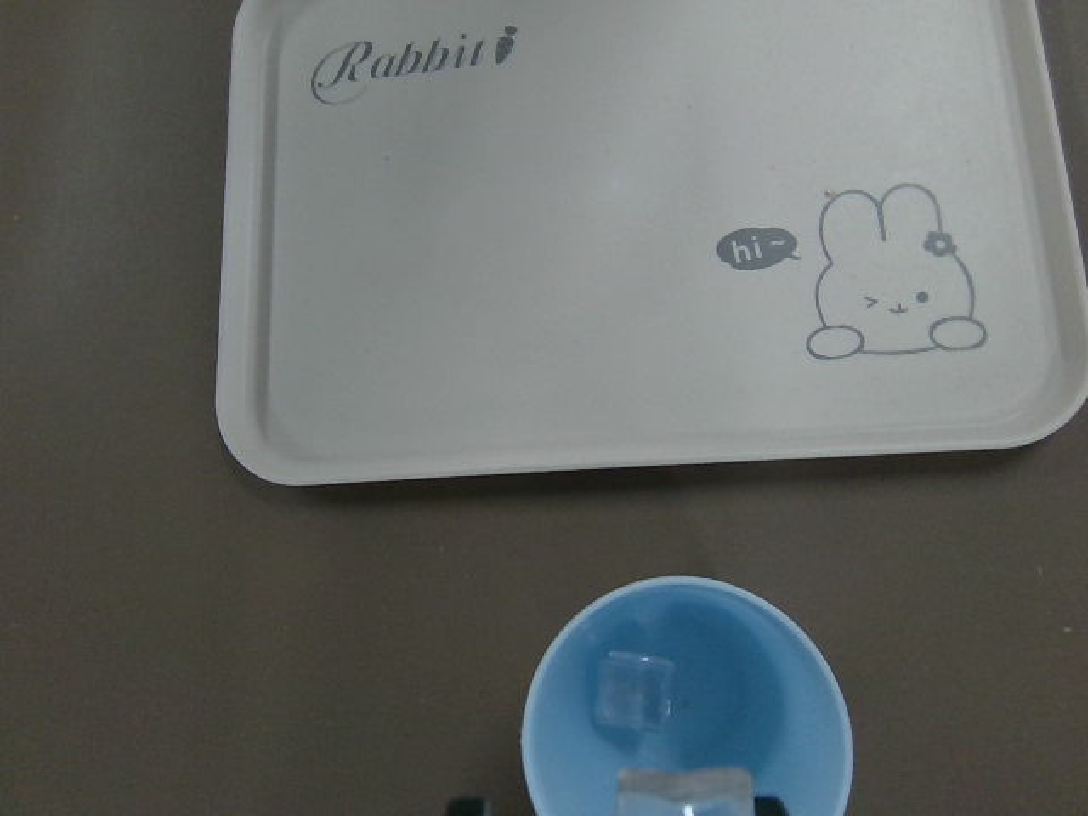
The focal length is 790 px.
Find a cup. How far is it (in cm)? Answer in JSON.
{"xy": [677, 675], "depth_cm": 25.7}
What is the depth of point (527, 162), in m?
0.308
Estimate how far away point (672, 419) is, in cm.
28.1
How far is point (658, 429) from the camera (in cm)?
28.1
